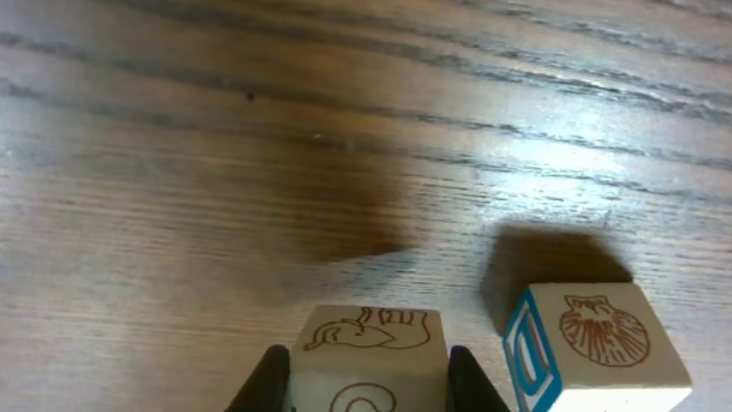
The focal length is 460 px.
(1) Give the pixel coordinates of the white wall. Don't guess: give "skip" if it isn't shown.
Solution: skip
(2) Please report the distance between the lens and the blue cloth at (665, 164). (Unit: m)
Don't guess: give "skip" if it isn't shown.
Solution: skip
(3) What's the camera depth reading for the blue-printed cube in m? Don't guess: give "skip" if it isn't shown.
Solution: Maybe 0.105 m.
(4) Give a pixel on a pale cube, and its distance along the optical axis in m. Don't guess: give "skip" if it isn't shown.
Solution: (371, 340), 0.092 m
